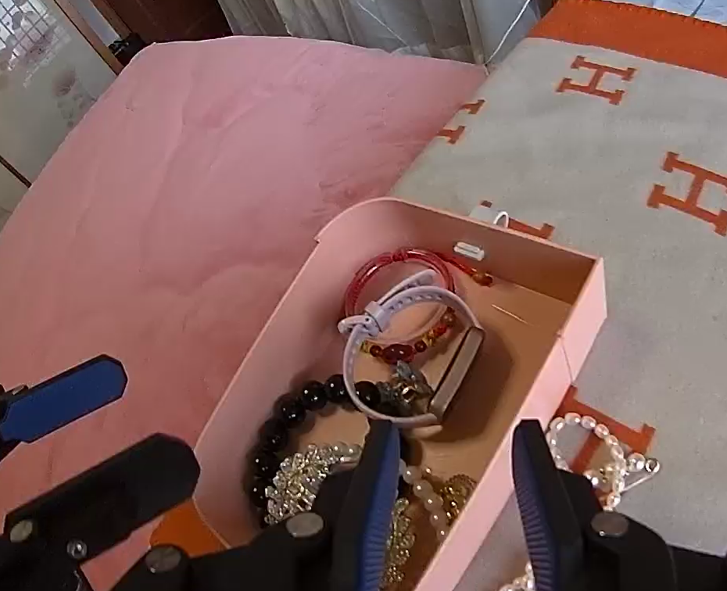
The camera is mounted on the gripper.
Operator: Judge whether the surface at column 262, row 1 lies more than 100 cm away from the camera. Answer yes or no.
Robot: yes
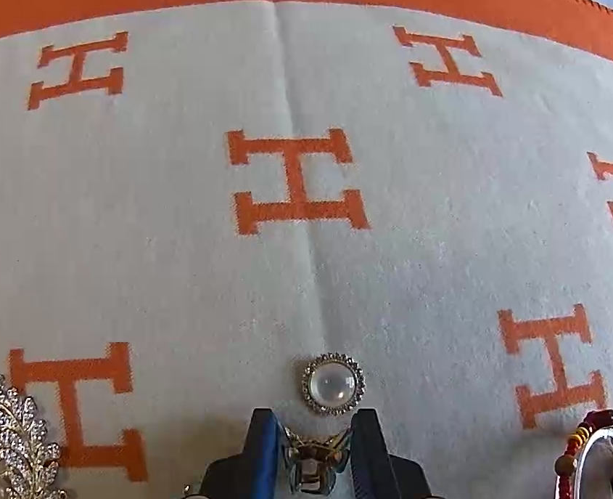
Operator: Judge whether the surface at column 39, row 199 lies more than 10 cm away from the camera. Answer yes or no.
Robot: yes
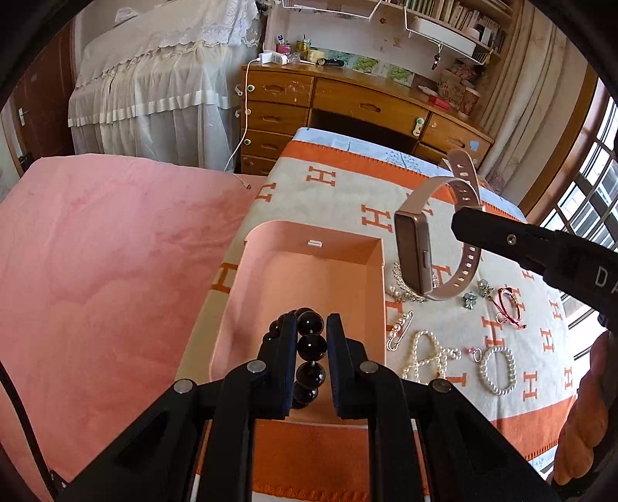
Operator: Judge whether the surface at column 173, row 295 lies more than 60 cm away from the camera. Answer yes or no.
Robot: no
